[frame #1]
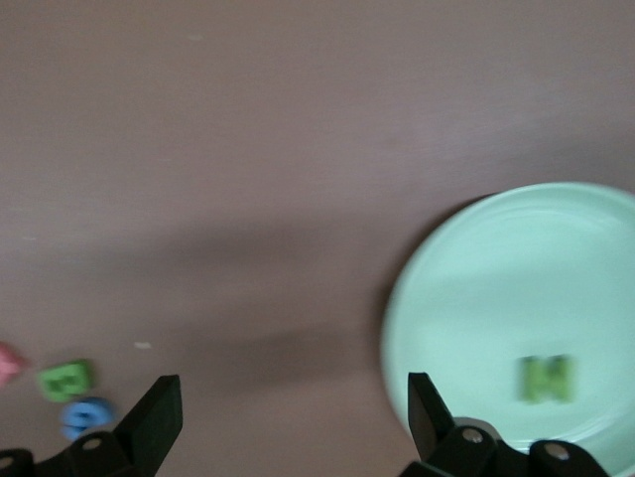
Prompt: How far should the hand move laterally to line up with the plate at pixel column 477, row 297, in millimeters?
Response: The horizontal offset in the image from the tool tip to the plate at pixel column 477, row 297 is 116 mm to the right.

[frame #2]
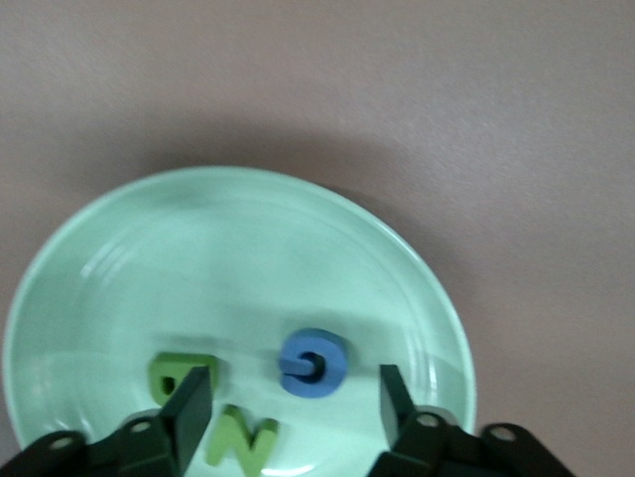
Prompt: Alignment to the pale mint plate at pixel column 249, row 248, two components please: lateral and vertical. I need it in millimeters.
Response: The end effector points straight at the pale mint plate at pixel column 249, row 248 after shifting 20 mm to the left and 56 mm up.

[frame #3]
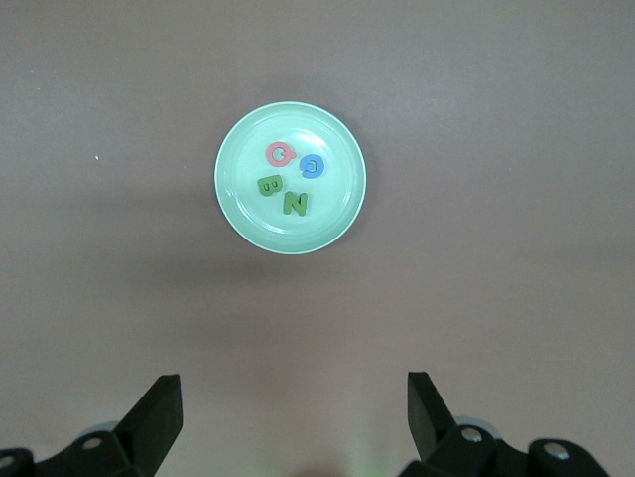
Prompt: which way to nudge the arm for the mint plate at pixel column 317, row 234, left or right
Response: The mint plate at pixel column 317, row 234 lies to the gripper's right.

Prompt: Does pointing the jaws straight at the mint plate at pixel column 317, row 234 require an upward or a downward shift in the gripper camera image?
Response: From the wrist cam's viewpoint, getting the tool on the mint plate at pixel column 317, row 234 means going up.

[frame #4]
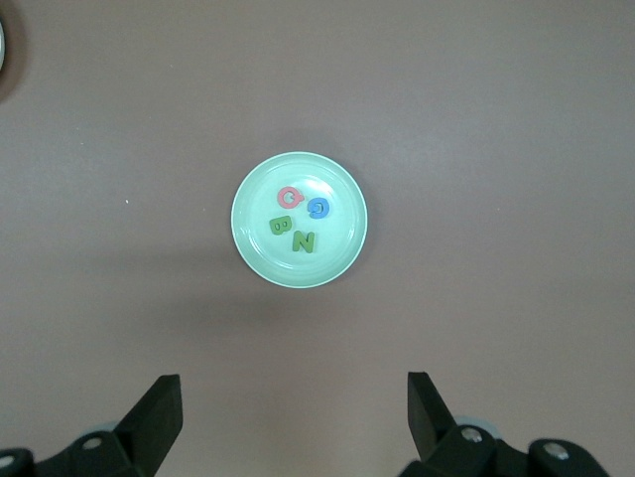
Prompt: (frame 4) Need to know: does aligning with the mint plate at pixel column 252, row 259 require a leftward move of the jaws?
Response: yep

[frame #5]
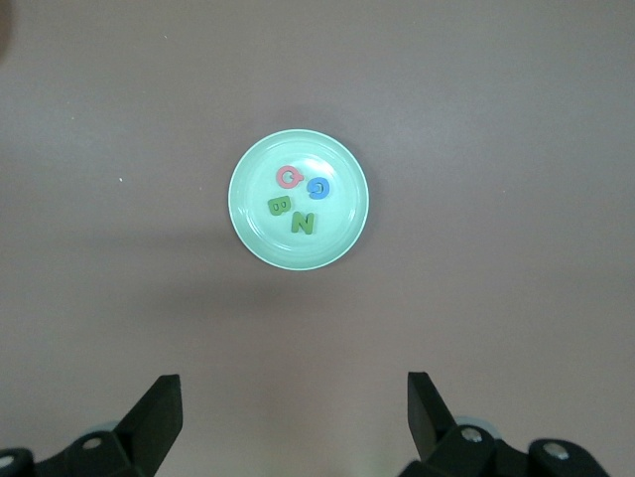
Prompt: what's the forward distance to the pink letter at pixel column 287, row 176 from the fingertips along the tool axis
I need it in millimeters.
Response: The fingertips would come level with the pink letter at pixel column 287, row 176 after a forward move of 408 mm.

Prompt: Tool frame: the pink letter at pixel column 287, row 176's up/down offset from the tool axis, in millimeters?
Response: In the wrist camera image, the vertical offset of the pink letter at pixel column 287, row 176 from the gripper's pointing line is 105 mm up.

